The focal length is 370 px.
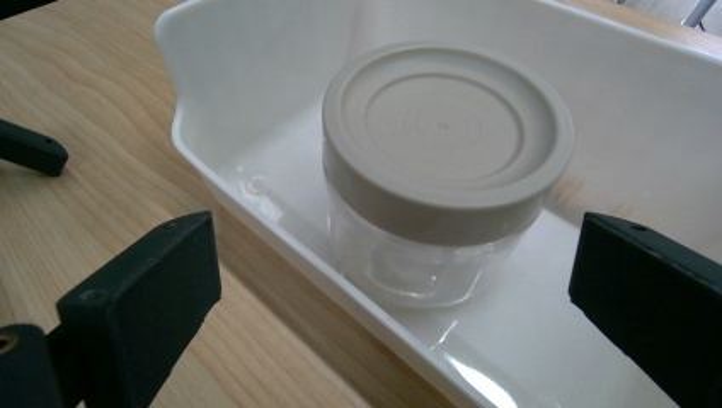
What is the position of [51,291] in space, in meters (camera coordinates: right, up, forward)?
(-0.149, -0.042, 0.177)

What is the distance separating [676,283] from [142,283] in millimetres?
94

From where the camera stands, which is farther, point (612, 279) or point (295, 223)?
point (295, 223)

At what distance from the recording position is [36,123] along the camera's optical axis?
0.24m

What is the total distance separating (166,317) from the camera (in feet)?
0.23

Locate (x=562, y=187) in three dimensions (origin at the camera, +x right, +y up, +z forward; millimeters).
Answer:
(110, 9, 200)

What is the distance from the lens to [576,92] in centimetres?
17.2

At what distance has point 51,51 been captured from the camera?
11.53 inches

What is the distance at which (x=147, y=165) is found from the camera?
0.735ft

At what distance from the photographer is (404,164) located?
111mm

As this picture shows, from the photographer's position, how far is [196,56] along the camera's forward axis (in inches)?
6.54

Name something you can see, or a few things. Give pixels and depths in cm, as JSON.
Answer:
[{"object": "jar", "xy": [443, 170], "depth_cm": 11.1}, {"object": "beige screw lid", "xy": [446, 128], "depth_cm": 12.3}]

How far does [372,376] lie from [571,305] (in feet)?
0.33

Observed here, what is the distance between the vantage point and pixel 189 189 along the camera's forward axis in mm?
213

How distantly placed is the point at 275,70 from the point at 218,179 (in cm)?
8.6

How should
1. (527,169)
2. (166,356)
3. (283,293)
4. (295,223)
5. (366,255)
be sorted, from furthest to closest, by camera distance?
(295,223), (283,293), (366,255), (527,169), (166,356)

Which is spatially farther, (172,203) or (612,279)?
(172,203)

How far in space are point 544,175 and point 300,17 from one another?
15.9cm
